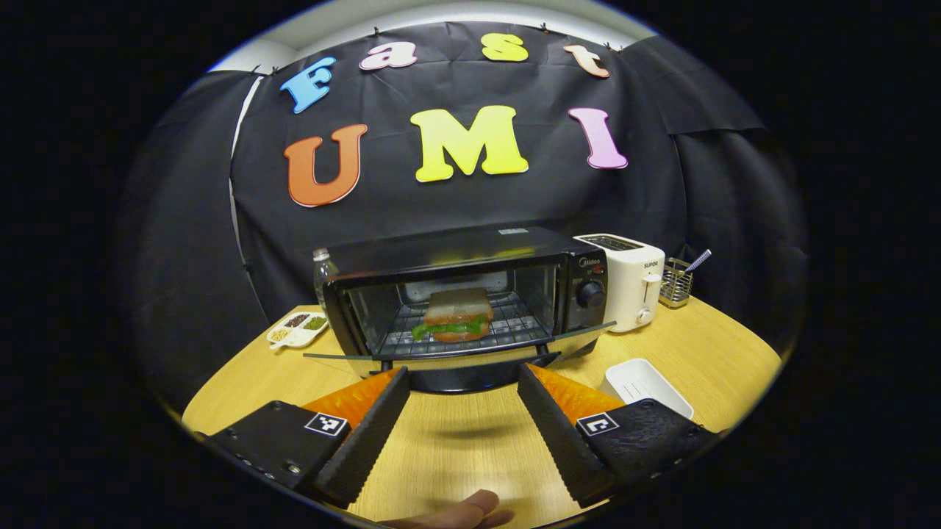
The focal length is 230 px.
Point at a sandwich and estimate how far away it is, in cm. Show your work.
Location: (459, 317)
Opposite edges: (424, 317), (493, 312)
Size in pixels = √((493 - 424)² + (317 - 312)²) = 69 px
True size ≈ 9.9 cm
Distance from the camera = focal length × true size / size in pixels = 230 × 9.9 / 69 = 33.0 cm
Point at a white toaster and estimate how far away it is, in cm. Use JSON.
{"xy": [635, 259], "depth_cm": 28.0}
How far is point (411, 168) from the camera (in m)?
0.610
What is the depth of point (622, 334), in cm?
33.1
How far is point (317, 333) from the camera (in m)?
0.434
